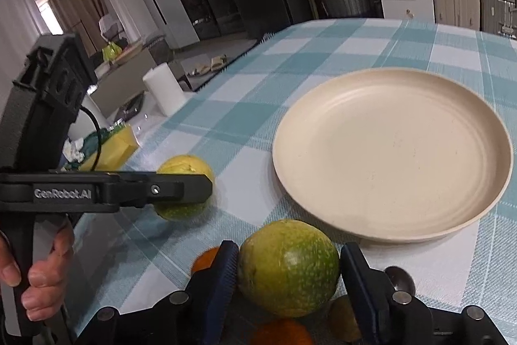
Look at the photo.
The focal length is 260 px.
If the picture loses rows of pixels from its top, does the speckled green-yellow round fruit located at (287, 263) outlast the white paper roll located at (161, 83)?
=> Yes
Tap the white paper roll located at (161, 83) on its side farthest from the speckled green-yellow round fruit located at (287, 263). Does it scoot left or right as the camera sees it?
=> Right
If a divider is placed between the speckled green-yellow round fruit located at (287, 263) and the white paper roll located at (161, 83), on which side of it in the image does the white paper roll located at (161, 83) end up, left or right?
=> Left
